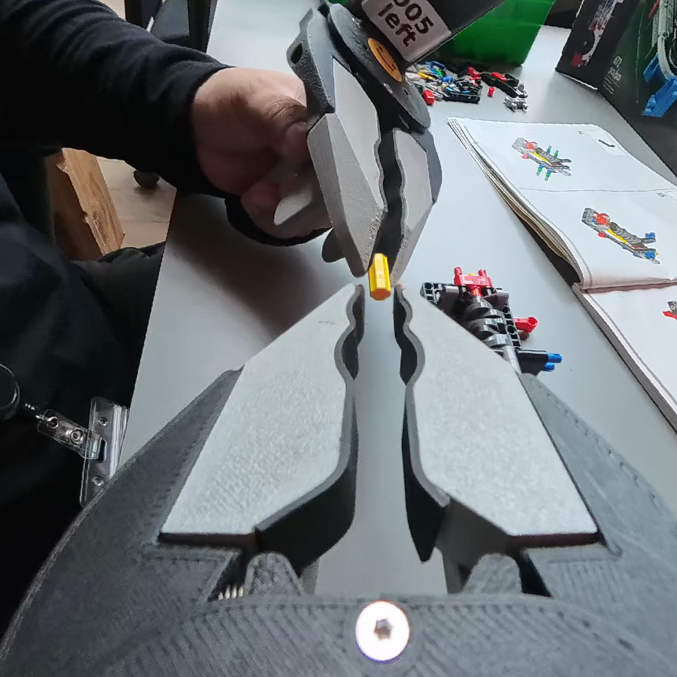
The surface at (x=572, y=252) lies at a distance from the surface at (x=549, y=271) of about 2.1 centimeters.
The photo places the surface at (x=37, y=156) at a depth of 40.0 centimeters.
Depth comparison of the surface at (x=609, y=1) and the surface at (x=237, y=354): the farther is the surface at (x=609, y=1).
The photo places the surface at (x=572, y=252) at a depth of 29.9 centimeters.
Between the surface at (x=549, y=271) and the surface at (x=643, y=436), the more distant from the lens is the surface at (x=549, y=271).
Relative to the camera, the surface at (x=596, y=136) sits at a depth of 46.8 centimeters.
